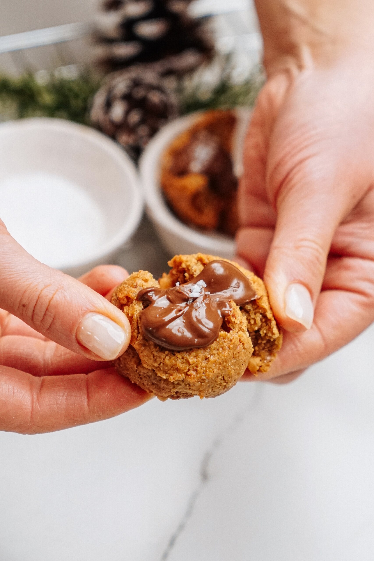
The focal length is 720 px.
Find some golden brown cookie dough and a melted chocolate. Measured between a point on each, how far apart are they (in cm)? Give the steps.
Golden brown cookie dough: at (203, 363), depth ~ 22.3 cm
Melted chocolate: at (193, 307), depth ~ 22.3 cm
Gap across the image ~ 1.7 cm
Depth gap = 22.3 - 22.3 = 0.0 cm
Total distance = sqrt(gap across the image**2 + depth gap**2) = sqrt(1.7**2 + 0.0**2) = 1.7 cm
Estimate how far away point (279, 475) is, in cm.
28.2
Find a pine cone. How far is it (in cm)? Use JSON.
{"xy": [133, 107], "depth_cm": 36.9}
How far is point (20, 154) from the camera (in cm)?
36.1
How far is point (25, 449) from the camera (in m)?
0.275
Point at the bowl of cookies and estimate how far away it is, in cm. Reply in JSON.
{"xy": [195, 180], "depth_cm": 34.4}
